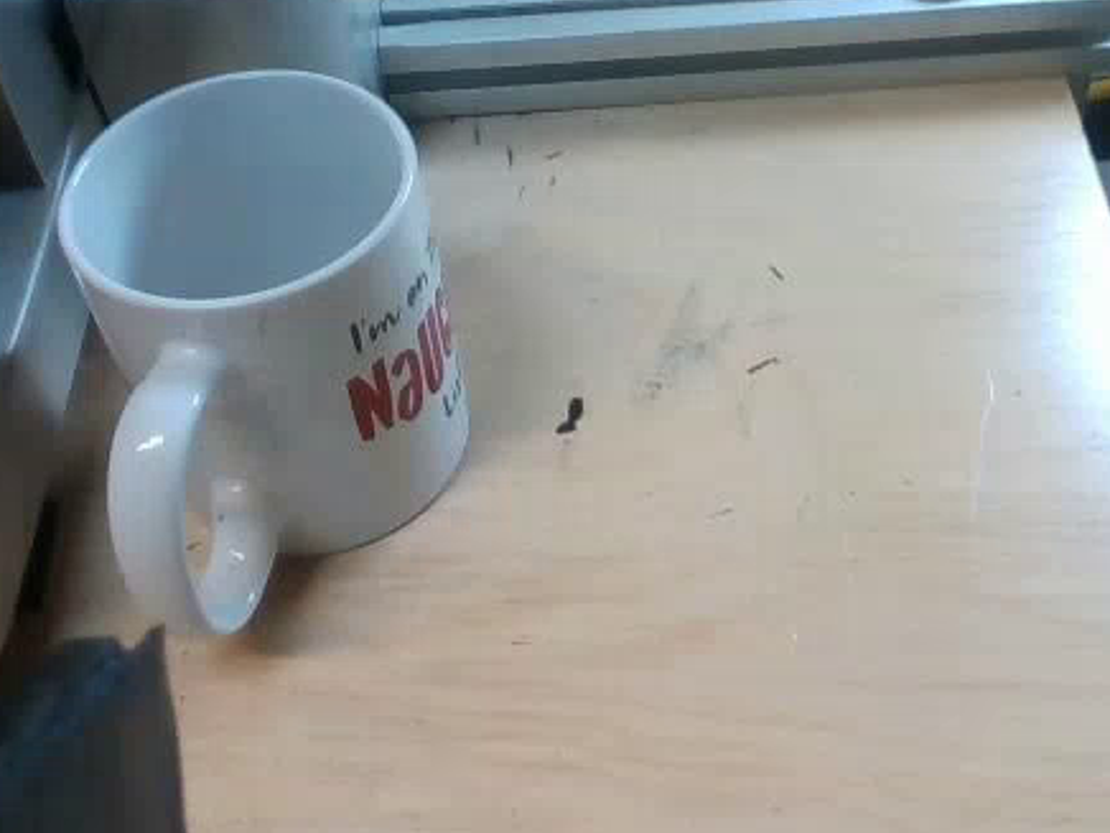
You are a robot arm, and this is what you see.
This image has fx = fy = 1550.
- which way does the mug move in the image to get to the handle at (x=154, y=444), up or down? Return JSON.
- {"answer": "down"}
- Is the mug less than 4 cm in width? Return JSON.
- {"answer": false}
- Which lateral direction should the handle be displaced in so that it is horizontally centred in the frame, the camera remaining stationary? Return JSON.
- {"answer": "right"}
